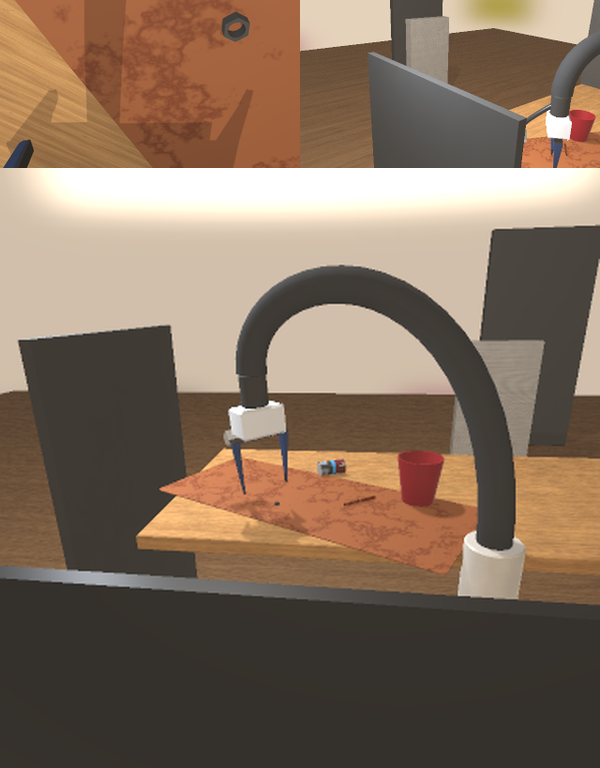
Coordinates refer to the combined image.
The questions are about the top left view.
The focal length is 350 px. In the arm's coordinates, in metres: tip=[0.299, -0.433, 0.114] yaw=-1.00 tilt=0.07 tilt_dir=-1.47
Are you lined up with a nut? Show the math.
Nut: at (239, 32)
Where the gripper would land: (159, 57)
Offset right in the picture ~ 0.032 m
Offset up in the picture ~ 0.013 m
Picture right, in the arm's axes = (cos(yaw), sin(yaw)) = (cos(-1.00), sin(-1.00)) = (0.540, -0.841)
Picture up, in the arm's axes = (-sin(yaw), cos(yaw)) = (0.841, 0.540)
Move = offset right * picture right + offset up * picture up = 0.032 * (0.540, -0.841) + 0.013 * (0.841, 0.540) = (0.028, -0.020) m
Goal = tip + move = (0.299, -0.433) + (0.028, -0.020) = (0.327, -0.453) m
Distance to move = sqrt(0.028**2 + (-0.020)**2) = 0.034 m
Lined up (within 0.02 m)? 0.034 >= 0.02, so no
